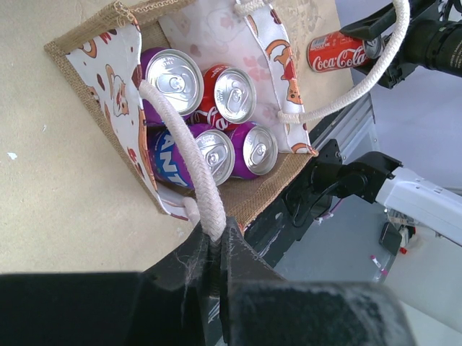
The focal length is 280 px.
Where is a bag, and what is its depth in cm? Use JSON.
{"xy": [97, 55], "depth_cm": 22.8}
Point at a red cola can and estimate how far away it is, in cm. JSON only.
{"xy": [228, 104], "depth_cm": 26.8}
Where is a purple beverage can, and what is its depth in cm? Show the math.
Pixel: (254, 140)
Endpoints: (250, 121), (256, 177)
Size in pixels = √((256 - 250)² + (177 - 121)²) = 56 px
Real size ≈ 5.9 cm
Distance from the camera = focal length × real size / size in pixels = 280 × 5.9 / 56 = 29.5 cm
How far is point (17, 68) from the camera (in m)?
0.25
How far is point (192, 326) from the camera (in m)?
0.07
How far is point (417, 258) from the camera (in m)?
2.43
